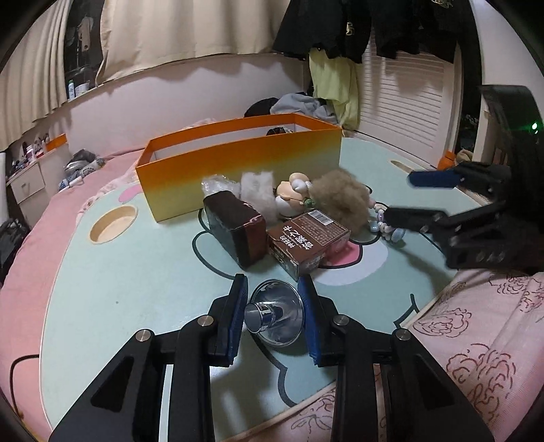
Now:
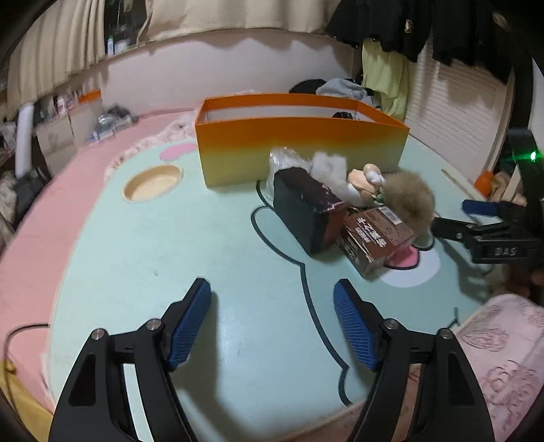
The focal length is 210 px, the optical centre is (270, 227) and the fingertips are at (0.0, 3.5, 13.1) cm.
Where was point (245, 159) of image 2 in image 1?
[185, 191]
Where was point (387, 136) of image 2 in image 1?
[320, 141]
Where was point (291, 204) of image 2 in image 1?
[218, 225]
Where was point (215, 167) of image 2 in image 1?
[160, 203]
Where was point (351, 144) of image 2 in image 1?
[286, 157]
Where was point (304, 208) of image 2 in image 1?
[222, 228]
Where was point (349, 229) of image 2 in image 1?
[274, 238]
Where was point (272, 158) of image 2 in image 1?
[204, 186]
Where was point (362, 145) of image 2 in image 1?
[296, 156]
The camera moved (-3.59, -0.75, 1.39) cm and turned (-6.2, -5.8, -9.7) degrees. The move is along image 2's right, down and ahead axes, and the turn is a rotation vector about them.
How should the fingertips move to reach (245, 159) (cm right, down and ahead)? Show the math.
In image 1: (185, 191)
Lens distortion: too large to triangulate
Depth ≈ 18.8 cm
Right of the camera ≈ -2.3 cm
Down from the camera ≈ -6.4 cm
From the fingertips = (right, down, depth) − fingertips = (-2.3, -6.4, 18.8) − (0.0, 3.5, 13.1) = (-2.3, -9.9, 5.7) cm
If I closed now, would that point be between the fingertips? no
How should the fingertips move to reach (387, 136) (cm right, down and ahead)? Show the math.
In image 1: (320, 141)
Lens distortion: too large to triangulate
Depth ≈ 19.6 cm
Right of the camera ≈ 13.4 cm
Down from the camera ≈ -10.5 cm
From the fingertips = (right, down, depth) − fingertips = (13.4, -10.5, 19.6) − (0.0, 3.5, 13.1) = (13.4, -14.0, 6.5) cm
If I closed now, would that point be between the fingertips? no
